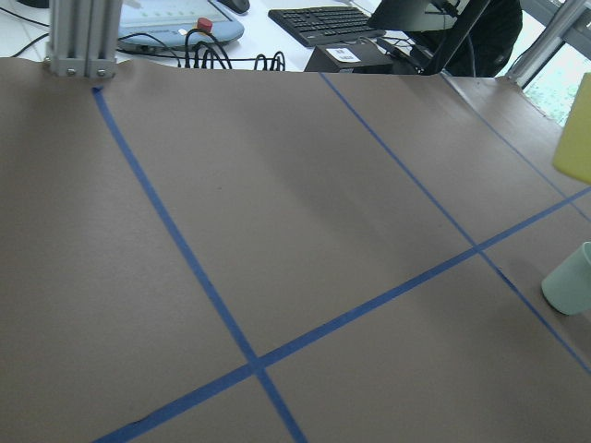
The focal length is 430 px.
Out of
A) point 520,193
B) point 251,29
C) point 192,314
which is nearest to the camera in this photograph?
point 192,314

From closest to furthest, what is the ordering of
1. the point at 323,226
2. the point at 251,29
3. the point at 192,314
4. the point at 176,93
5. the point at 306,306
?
the point at 192,314
the point at 306,306
the point at 323,226
the point at 176,93
the point at 251,29

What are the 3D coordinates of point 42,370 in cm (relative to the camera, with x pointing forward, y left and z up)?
(28.5, 16.9, -9.9)

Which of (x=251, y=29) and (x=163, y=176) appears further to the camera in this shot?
(x=251, y=29)

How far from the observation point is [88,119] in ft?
1.469

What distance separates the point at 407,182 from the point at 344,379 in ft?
1.155

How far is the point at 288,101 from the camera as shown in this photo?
0.643 metres

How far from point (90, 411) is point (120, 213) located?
6.83 inches

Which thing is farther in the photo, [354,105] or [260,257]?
[354,105]

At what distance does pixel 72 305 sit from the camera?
0.320 meters

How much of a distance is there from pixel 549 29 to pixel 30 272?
4.297ft

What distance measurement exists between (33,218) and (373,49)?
3.023ft

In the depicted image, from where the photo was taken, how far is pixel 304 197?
1.692 feet

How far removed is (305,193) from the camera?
522mm

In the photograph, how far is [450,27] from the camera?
109.3cm

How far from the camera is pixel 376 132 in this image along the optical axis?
0.697 m

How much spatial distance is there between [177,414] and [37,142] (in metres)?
0.283

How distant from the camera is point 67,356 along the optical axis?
29.7cm

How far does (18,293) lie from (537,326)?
0.570m

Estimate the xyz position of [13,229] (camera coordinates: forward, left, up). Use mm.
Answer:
(339, 224, -5)

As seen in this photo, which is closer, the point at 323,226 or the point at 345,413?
the point at 345,413

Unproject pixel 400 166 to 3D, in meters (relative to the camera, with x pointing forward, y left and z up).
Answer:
(0.661, -0.162, 0.087)

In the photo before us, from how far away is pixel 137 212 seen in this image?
399mm
